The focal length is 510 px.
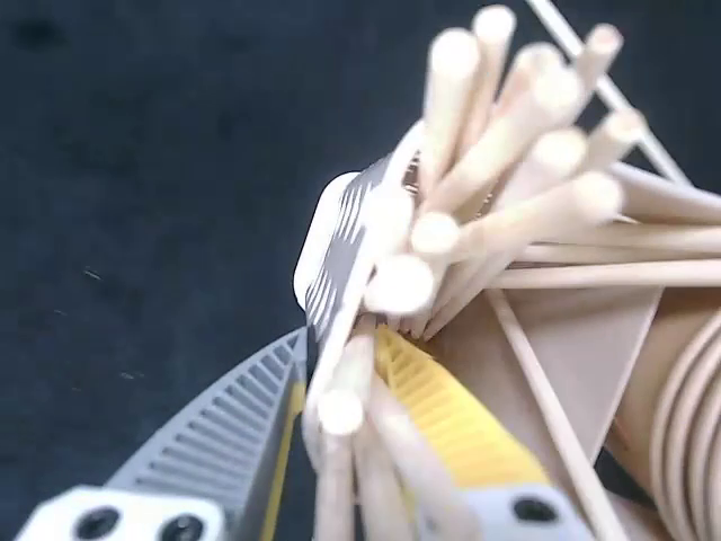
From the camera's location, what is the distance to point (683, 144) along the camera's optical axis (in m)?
0.294

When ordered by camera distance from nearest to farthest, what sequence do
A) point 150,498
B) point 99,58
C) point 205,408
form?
1. point 150,498
2. point 205,408
3. point 99,58

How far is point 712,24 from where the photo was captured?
293 millimetres

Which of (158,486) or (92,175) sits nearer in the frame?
(158,486)

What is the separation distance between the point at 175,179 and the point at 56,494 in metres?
0.179

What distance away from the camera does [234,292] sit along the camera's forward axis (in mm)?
276

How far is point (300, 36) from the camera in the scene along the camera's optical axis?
0.273 metres

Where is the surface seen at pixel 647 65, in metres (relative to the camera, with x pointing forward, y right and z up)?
(0.290, 0.169, 0.112)

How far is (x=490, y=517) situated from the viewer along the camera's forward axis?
0.073 m

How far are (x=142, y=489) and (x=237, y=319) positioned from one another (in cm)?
20.1

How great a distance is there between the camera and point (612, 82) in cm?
28.9

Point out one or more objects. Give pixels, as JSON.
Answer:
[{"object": "wooden chopsticks", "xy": [507, 135]}]

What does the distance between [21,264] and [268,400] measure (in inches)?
8.89

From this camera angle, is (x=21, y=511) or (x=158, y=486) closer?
(x=158, y=486)

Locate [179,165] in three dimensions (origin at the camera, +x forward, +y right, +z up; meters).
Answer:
(0.271, -0.089, 0.052)

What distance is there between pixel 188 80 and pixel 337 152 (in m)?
0.086

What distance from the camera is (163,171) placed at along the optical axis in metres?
0.270

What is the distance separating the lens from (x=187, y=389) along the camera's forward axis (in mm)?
276
